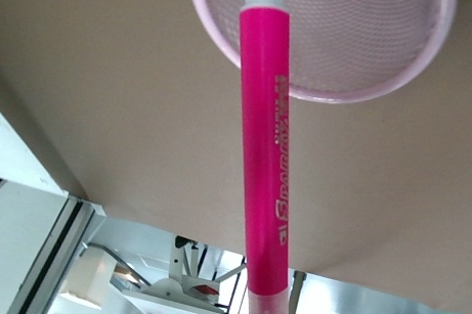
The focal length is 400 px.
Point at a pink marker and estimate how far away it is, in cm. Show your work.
Location: (266, 166)
Opposite edges: (244, 188), (288, 188)
Size in the image = 288 − 244 = 44 px
True size ≈ 1.4 cm
Distance = focal length × true size ÷ size in the image = 400 × 1.4 ÷ 44 = 12.7 cm
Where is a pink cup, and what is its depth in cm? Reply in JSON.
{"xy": [372, 58], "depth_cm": 17.8}
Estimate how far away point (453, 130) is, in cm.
30.8
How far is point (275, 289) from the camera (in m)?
0.133
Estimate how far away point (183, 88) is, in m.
0.340
